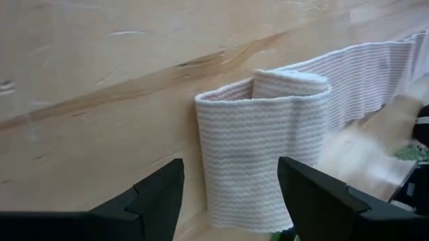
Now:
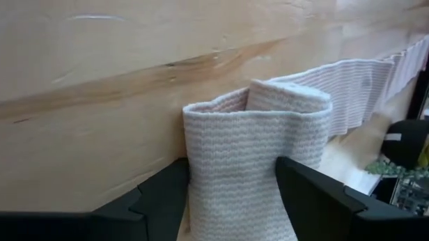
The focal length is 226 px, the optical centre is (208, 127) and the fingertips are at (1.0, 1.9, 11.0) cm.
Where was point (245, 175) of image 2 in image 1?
[252, 156]
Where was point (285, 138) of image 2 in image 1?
[290, 121]
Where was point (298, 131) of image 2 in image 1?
[300, 113]
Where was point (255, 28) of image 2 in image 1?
[258, 25]
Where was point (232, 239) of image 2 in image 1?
[242, 212]
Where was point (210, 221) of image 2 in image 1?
[222, 196]
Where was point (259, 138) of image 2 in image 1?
[265, 123]
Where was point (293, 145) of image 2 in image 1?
[296, 127]
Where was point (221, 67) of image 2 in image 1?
[228, 62]
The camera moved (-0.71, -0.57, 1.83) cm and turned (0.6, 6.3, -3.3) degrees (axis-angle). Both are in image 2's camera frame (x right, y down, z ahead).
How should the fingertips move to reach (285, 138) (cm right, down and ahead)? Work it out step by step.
Match in image 1: (290, 121)
Lens distortion: small
Without the rotation = (290, 121) rotated by (-0.6, -6.3, 3.3) degrees = (263, 127)
Parallax in x = 263 − 285 = -22 px
Pixels from centre = 263 − 208 = 55 px
Depth = (focal length × move right − pixels from centre × move ahead) ÷ parallax = (226 × (-0.71) − 55 × 1.83) ÷ (-22) = (-160.46 − 100.65) ÷ (-22) = -261.11 ÷ (-22) = 11.9 cm
Right of the camera = (x − centre x) × depth ÷ focal length = (285 − 208) × 11.9 ÷ 226 = 4.1 cm
Down from the camera = (y − centre y) × depth ÷ focal length = (138 − 127) × 11.9 ÷ 226 = 0.6 cm
Offset = (right, down, depth) − fingertips = (4.1, 0.6, 11.9) − (1.0, 1.9, 11.0) = (3.1, -1.3, 0.9) cm
Between the fingers? maybe
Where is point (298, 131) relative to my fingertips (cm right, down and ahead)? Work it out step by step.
Match in image 1: (300, 113)
Lens distortion: small
Without the rotation = (300, 113) rotated by (-0.6, -6.3, 3.3) degrees = (273, 120)
Parallax in x = 273 − 298 = -25 px
Pixels from centre = 273 − 208 = 65 px
Depth = (focal length × move right − pixels from centre × move ahead) ÷ parallax = (226 × (-0.71) − 65 × 1.83) ÷ (-25) = (-160.46 − 118.95) ÷ (-25) = -279.41 ÷ (-25) = 11.2 cm
Right of the camera = (x − centre x) × depth ÷ focal length = (298 − 208) × 11.2 ÷ 226 = 4.5 cm
Down from the camera = (y − centre y) × depth ÷ focal length = (131 − 127) × 11.2 ÷ 226 = 0.2 cm
Offset = (right, down, depth) − fingertips = (4.5, 0.2, 11.2) − (1.0, 1.9, 11.0) = (3.5, -1.7, 0.2) cm
Between the fingers? maybe
